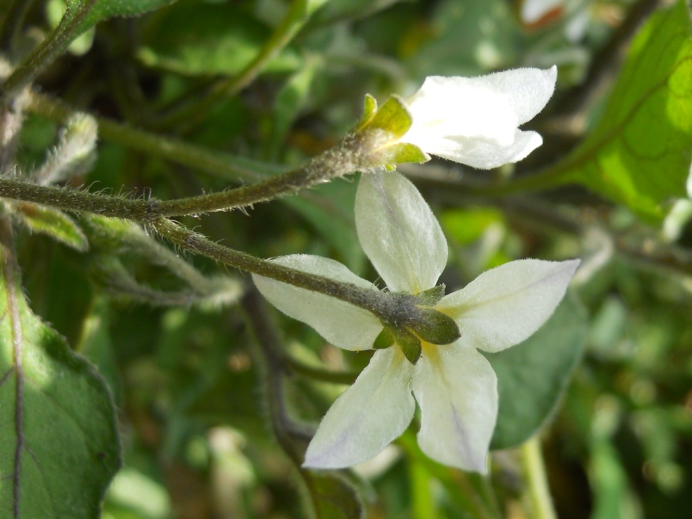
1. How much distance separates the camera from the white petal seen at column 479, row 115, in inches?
1.5 in
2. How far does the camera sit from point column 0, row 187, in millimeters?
37 mm
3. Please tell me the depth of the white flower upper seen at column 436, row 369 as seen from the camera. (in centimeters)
3.9 cm
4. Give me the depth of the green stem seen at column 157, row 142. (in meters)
0.052 m
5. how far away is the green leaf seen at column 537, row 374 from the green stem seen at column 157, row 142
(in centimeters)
2.1 cm
